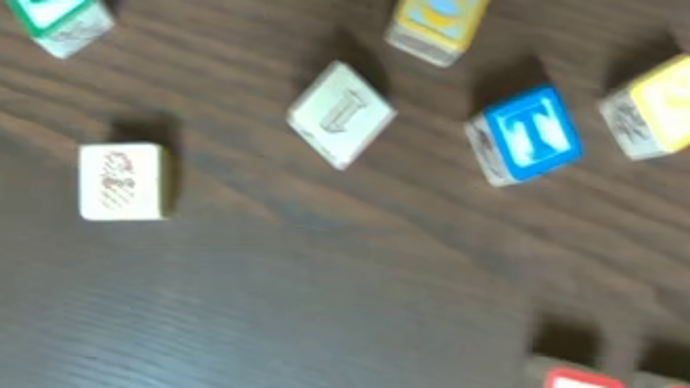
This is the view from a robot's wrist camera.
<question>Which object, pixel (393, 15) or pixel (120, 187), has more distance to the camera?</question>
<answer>pixel (393, 15)</answer>
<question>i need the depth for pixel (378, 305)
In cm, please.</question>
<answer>30.0</answer>
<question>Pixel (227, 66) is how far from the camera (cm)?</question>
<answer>29.9</answer>
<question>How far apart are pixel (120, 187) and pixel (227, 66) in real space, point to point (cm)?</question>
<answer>7.5</answer>
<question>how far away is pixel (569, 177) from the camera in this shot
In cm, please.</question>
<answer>31.0</answer>
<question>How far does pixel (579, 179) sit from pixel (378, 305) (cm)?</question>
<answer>10.4</answer>
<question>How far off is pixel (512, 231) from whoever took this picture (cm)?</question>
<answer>30.7</answer>
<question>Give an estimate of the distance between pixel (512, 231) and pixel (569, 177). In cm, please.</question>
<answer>3.5</answer>
